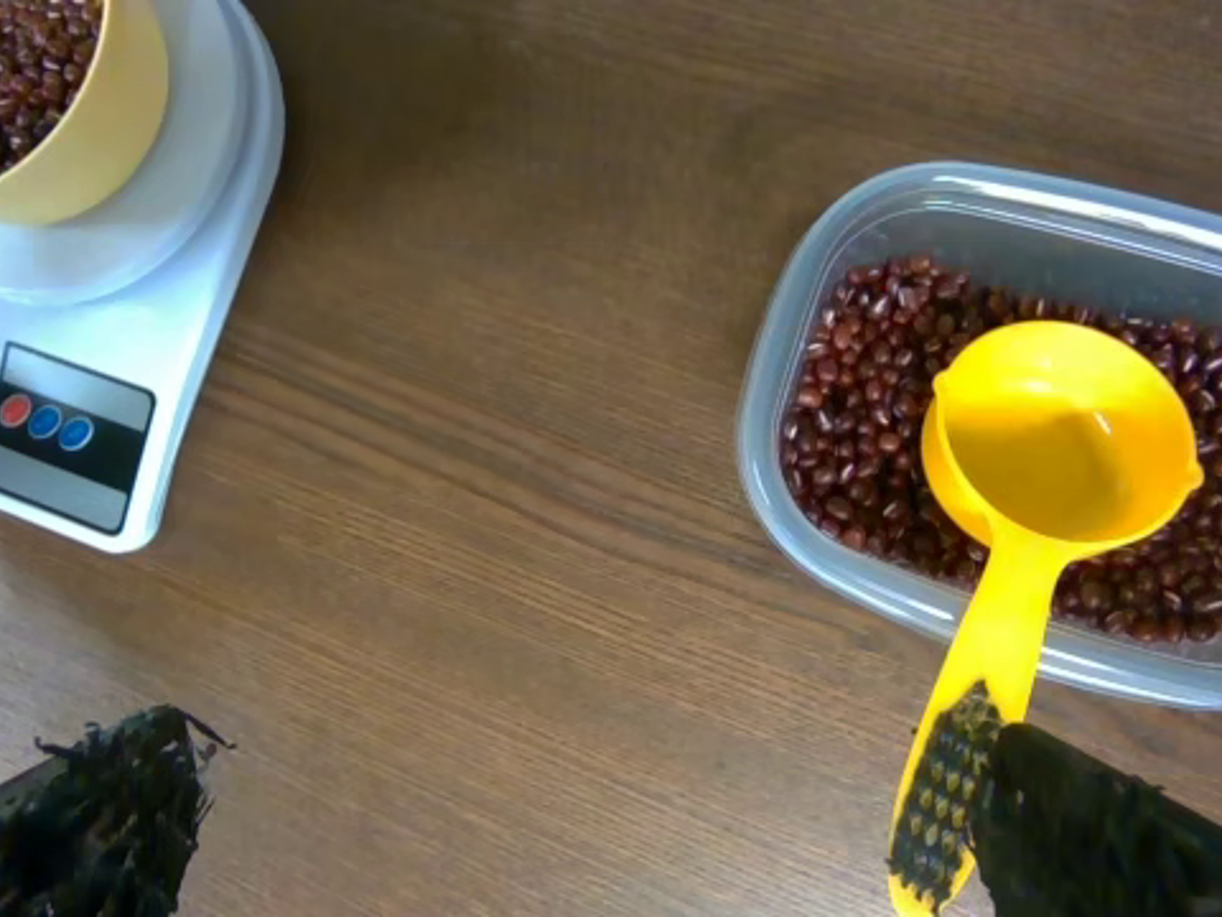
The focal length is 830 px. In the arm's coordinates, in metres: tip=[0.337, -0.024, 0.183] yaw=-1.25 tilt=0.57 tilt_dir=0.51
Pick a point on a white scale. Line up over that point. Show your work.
White scale: at (24, 342)
Spot straight below the gripper: (664, 632)
Gap right in the image ≈ -0.238 m
Gap up in the image ≈ 0.104 m
Image right, in the arm's axes = (cos(yaw), sin(yaw)) = (cos(-1.25), sin(-1.25)) = (0.315, -0.949)
Image up, in the arm's axes = (-sin(yaw), cos(yaw)) = (0.949, 0.315)
Move = gap right × image right + gap up × image up = -0.238 × (0.315, -0.949) + 0.104 × (0.949, 0.315) = (0.024, 0.259) m
New position = tip + move = (0.337, -0.024) + (0.024, 0.259) = (0.361, 0.235) m
Distance to move = √(0.024² + 0.259²) = 0.260 m
Lined up already (within 0.02 m)? 0.260 ≥ 0.02, so no
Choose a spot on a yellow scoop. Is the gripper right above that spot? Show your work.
Yellow scoop: at (1057, 441)
Spot straight below the gripper: (664, 632)
Gap right in the image ≈ 0.113 m
Gap up in the image ≈ 0.058 m
Image right, in the arm's axes = (cos(yaw), sin(yaw)) = (cos(-1.25), sin(-1.25)) = (0.315, -0.949)
Image up, in the arm's axes = (-sin(yaw), cos(yaw)) = (0.949, 0.315)
Move = gap right × image right + gap up × image up = 0.113 × (0.315, -0.949) + 0.058 × (0.949, 0.315) = (0.091, -0.089) m
New position = tip + move = (0.337, -0.024) + (0.091, -0.089) = (0.428, -0.113) m
Distance to move = √(0.091² + (-0.089)²) = 0.127 m
Lined up (within 0.02 m)? 0.127 ≥ 0.02, so no
